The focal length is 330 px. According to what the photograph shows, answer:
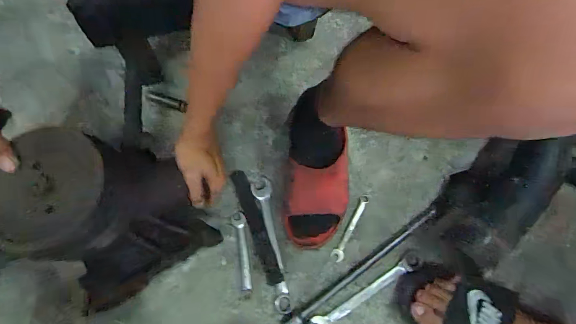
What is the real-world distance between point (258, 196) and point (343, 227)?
0.160 m

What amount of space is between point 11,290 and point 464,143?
0.809 m

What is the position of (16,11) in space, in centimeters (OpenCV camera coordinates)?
(-55.0, -30.4, 66.3)

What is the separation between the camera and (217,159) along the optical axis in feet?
1.622

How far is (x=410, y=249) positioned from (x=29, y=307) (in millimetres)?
633

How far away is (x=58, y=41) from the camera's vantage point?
71.7 cm

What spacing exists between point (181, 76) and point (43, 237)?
339mm

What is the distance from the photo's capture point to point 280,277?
0.550m

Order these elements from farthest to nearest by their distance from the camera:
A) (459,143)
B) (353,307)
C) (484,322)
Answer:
(459,143) > (353,307) > (484,322)

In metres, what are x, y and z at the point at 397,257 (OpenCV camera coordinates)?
(0.188, 0.165, 0.563)

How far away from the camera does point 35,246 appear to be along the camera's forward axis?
416 millimetres

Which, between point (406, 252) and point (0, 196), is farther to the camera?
point (406, 252)

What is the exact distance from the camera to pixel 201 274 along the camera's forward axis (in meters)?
0.549

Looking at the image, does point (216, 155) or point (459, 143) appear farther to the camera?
point (459, 143)

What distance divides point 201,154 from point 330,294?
312 mm

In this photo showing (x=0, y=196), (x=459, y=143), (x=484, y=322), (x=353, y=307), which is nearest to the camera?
(x=0, y=196)

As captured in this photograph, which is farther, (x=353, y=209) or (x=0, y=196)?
(x=353, y=209)

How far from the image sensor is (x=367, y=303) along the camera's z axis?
545 millimetres

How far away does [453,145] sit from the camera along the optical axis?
0.607 meters

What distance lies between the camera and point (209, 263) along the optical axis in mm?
554

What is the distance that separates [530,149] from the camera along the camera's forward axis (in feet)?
1.717

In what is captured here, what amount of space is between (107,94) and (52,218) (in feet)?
0.936

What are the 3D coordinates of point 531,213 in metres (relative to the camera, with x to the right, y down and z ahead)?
(0.376, 0.080, 0.506)
